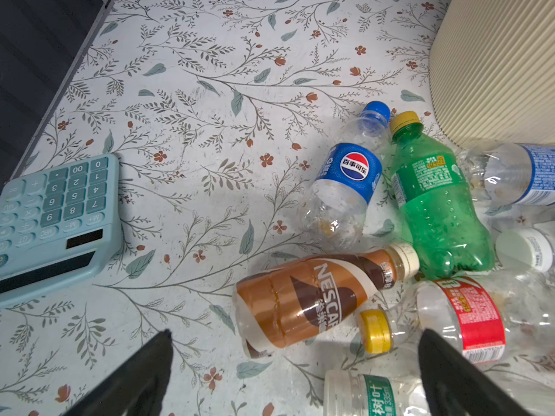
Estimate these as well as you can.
> With x set to the calculator's center column, would img[:, x:] contain the green bottle at column 452, row 242's center?
Yes
> To stack the calculator on top of the brown Nescafe bottle at column 292, row 300, which way across the picture must the calculator be moved, left or right?
Right
> To get the brown Nescafe bottle at column 292, row 300 sliding away from the green bottle at column 452, row 242, which side of it do I hit, left or right, camera view?
Right
